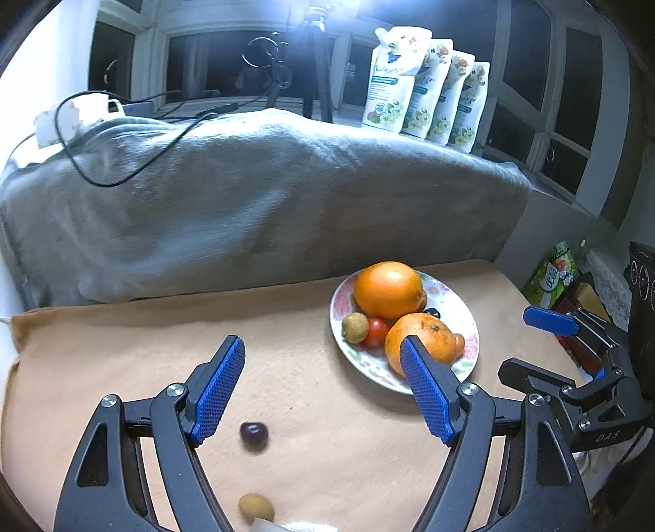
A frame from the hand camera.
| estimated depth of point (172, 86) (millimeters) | 614 |
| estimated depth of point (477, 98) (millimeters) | 361 |
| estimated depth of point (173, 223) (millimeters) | 201 |
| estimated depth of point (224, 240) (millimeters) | 220 |
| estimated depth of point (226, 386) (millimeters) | 89 |
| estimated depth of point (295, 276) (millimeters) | 283 |
